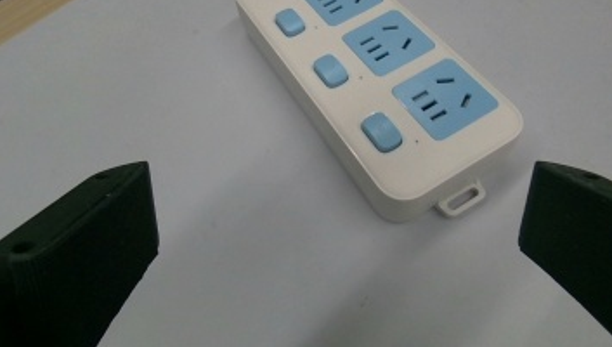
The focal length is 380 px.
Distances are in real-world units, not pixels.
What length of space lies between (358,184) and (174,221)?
9.3 cm

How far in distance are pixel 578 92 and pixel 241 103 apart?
0.589 ft

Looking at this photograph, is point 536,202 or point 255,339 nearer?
point 536,202

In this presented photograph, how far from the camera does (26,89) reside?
0.246m

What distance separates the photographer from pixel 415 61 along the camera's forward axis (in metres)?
0.178

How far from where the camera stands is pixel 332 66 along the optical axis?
7.08 inches

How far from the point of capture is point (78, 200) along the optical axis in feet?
0.240

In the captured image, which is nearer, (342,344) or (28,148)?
(342,344)

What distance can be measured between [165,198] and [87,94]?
99mm

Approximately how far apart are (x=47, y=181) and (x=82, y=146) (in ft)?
0.085

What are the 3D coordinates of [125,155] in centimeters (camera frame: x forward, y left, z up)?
(21.1, 10.1, 1.0)

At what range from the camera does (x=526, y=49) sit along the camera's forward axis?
0.678 ft

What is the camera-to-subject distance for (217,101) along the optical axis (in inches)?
8.70

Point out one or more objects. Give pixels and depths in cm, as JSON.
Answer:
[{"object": "power strip", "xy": [377, 84], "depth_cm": 17.5}]

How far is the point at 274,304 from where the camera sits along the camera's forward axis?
16.4 cm

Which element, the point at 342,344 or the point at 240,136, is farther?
the point at 240,136

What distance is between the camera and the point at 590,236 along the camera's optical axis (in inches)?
2.97

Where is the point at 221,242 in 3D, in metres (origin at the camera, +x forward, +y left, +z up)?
(0.181, 0.040, -0.033)
